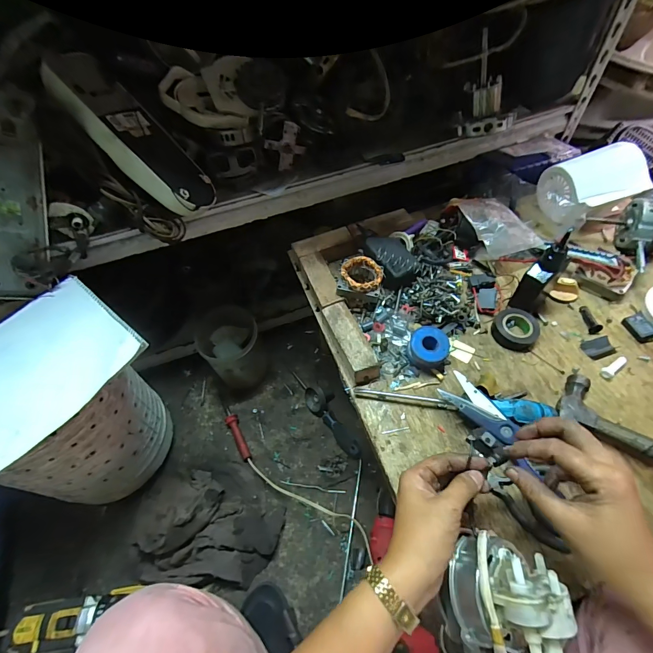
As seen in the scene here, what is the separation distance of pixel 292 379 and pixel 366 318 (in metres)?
0.38

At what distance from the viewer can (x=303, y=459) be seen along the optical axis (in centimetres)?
77.2

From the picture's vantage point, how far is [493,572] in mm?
294

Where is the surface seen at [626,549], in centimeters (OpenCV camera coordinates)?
(21.9, 16.3, 25.5)

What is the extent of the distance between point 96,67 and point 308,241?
0.40m

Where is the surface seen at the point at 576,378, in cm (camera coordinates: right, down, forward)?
(32.9, 6.8, 45.9)

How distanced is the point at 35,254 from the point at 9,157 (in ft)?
0.43

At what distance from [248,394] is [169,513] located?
0.30 metres

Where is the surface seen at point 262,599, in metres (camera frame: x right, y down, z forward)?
(-0.112, 0.483, 0.618)

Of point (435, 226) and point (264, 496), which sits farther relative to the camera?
point (264, 496)

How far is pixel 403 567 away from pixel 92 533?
71.6 centimetres

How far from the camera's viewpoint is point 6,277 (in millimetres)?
522

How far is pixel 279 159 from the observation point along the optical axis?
62.1cm

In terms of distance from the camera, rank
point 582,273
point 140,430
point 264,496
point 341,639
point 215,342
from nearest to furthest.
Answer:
point 341,639 < point 582,273 < point 140,430 < point 264,496 < point 215,342

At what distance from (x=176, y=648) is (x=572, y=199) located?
2.568ft

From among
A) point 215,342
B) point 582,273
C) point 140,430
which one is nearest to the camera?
point 582,273

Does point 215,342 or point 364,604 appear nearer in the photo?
point 364,604

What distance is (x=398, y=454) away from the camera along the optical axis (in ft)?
1.46

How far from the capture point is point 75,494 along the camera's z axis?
614 millimetres

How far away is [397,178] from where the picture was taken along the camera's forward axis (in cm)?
68.8

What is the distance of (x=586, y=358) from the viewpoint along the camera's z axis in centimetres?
49.5

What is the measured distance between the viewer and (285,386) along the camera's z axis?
0.87 metres

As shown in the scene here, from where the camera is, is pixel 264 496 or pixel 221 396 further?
pixel 221 396
